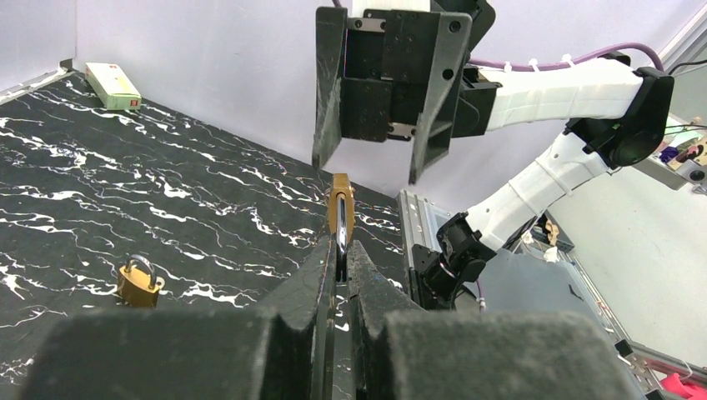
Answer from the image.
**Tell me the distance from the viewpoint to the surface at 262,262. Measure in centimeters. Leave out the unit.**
53.1

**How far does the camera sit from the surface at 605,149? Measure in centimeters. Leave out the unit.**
45.8

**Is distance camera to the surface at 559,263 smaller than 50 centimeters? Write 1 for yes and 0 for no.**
0

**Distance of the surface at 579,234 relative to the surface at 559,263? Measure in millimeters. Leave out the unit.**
2170

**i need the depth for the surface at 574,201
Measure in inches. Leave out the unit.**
114.1

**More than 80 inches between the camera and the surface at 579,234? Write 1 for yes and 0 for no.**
1

